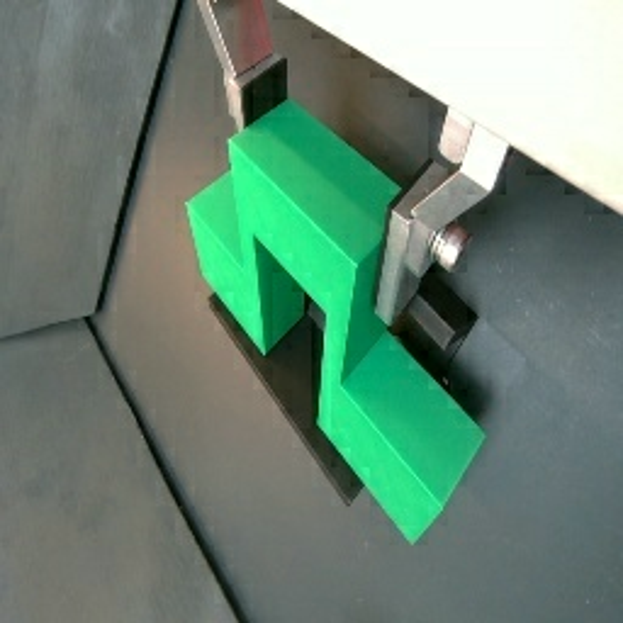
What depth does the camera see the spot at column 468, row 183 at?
about 0.095 metres
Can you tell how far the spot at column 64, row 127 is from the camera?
about 0.302 metres
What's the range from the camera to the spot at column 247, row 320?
about 0.205 metres
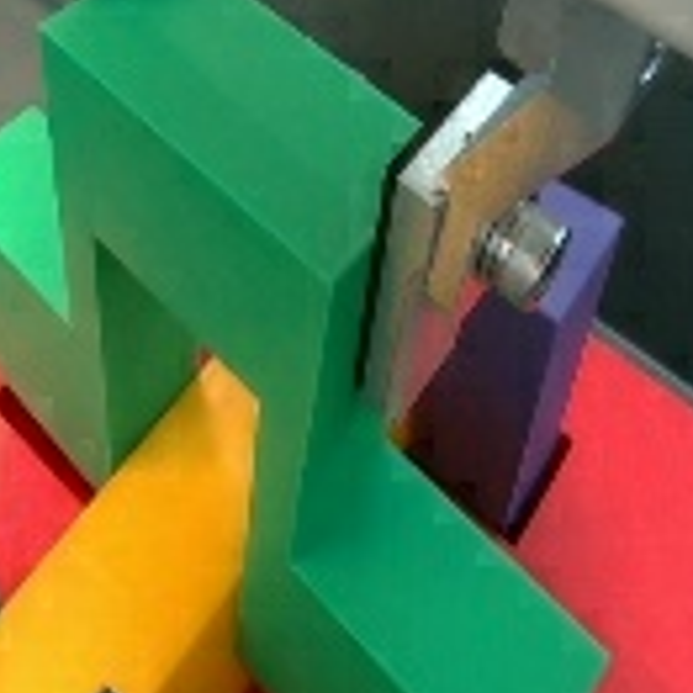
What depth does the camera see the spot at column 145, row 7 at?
about 0.139 metres
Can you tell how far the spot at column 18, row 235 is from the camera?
about 0.185 metres
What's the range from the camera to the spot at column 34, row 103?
about 0.367 metres
